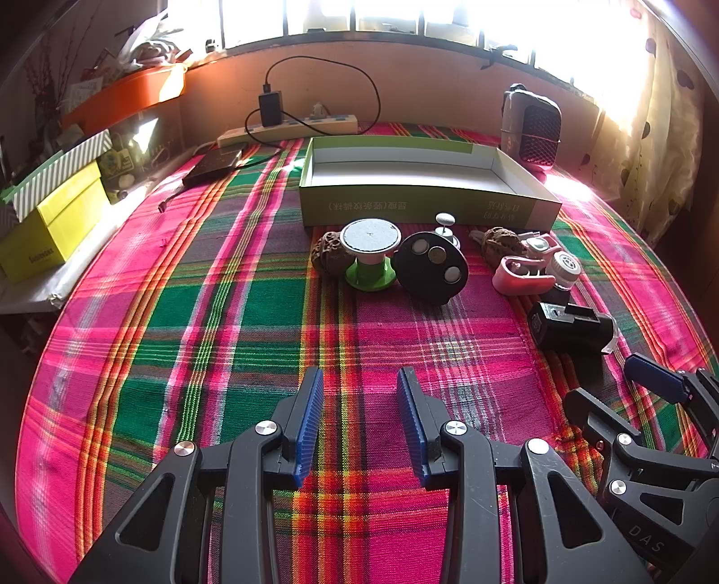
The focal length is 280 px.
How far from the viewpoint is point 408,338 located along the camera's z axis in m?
0.144

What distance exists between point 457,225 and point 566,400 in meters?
0.162

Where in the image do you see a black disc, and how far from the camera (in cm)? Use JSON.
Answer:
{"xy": [432, 267], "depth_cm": 15.7}

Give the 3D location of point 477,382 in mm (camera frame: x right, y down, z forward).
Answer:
(59, 39, 126)

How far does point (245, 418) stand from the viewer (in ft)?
0.372

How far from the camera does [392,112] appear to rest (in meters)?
0.488

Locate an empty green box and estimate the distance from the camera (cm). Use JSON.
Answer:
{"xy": [423, 198], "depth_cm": 19.6}

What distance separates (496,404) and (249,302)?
15.0cm

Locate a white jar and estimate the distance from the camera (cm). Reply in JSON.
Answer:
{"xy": [564, 270], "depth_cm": 15.9}

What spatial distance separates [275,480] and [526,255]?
0.198m

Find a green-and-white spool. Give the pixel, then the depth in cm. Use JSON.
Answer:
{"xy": [371, 254], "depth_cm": 14.2}

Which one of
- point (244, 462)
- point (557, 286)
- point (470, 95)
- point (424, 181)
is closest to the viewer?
point (244, 462)

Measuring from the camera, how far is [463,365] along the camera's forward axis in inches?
5.23

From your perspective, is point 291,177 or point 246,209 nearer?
point 246,209

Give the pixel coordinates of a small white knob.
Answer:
(446, 227)

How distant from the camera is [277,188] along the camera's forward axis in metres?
0.261

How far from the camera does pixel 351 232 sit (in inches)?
5.98

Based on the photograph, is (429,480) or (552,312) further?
(552,312)

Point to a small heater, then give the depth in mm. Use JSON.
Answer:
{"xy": [533, 124], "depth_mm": 282}

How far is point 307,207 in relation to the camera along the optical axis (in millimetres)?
196

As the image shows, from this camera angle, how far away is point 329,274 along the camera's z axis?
6.53 inches

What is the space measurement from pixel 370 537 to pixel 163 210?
1.094 feet

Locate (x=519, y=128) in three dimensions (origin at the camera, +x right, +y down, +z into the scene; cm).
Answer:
(23.4, -25.9, 29.3)
